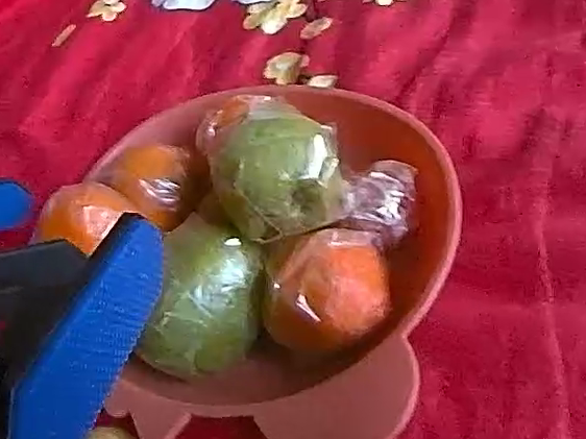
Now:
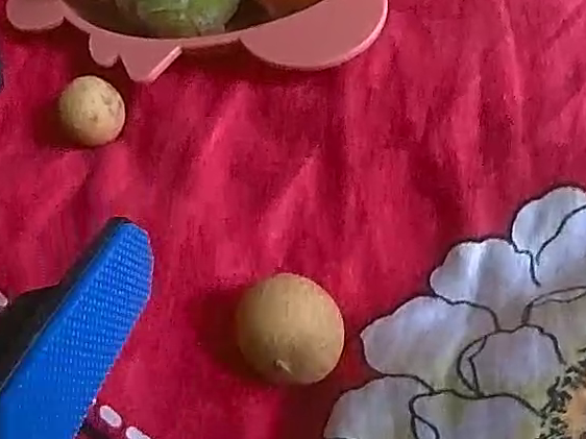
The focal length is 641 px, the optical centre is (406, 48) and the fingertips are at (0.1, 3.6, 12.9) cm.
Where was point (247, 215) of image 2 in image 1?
out of view
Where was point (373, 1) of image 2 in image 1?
[402, 375]
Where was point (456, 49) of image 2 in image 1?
[500, 436]
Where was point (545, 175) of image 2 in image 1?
out of view
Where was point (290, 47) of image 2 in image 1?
[305, 436]
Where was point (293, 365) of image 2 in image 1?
out of view
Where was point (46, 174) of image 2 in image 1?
out of view
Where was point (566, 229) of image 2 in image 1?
out of view
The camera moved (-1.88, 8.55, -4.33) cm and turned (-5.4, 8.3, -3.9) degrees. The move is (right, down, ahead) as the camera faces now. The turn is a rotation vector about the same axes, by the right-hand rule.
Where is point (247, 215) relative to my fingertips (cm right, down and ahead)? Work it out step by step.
In image 1: out of view, so can't triangulate
Depth by eye ≈ 16.7 cm
Right of the camera ≈ -4.3 cm
Down from the camera ≈ 4.5 cm
From the fingertips = (right, down, depth) - fingertips = (-4.3, 4.5, 16.7) - (0.1, 3.6, 12.9) = (-4.4, 0.9, 3.8) cm
Is that point where the fingertips would close? no
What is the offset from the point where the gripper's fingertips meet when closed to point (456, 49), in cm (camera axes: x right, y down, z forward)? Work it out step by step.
In image 1: (500, 436)
Lens distortion: too large to triangulate
Depth by eye ≈ 19.4 cm
Right of the camera = (x - centre x) × depth / focal length = (456 - 406) × 19.4 / 641 = 1.5 cm
Down from the camera = (y - centre y) × depth / focal length = (49 - 48) × 19.4 / 641 = 0.0 cm
From the fingertips = (right, down, depth) - fingertips = (1.5, 0.0, 19.4) - (0.1, 3.6, 12.9) = (1.4, -3.6, 6.5) cm
Is that point where the fingertips would close? no
